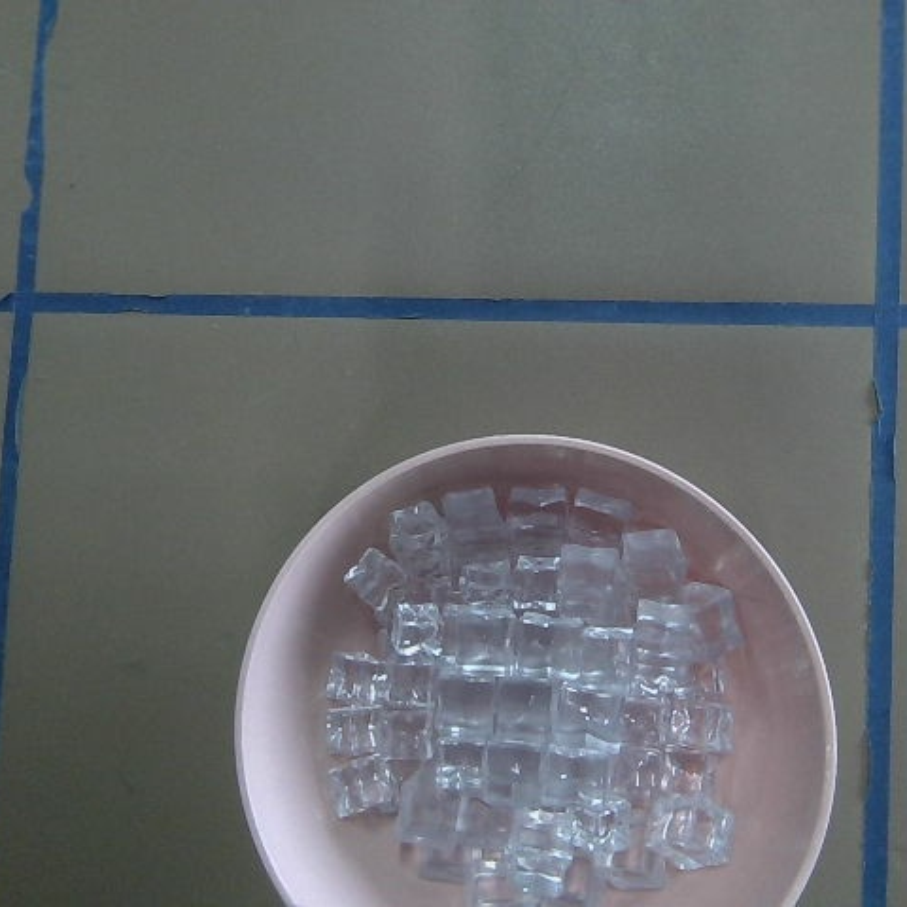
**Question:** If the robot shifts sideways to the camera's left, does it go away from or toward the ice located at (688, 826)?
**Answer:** away from

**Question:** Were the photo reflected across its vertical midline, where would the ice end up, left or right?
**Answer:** left

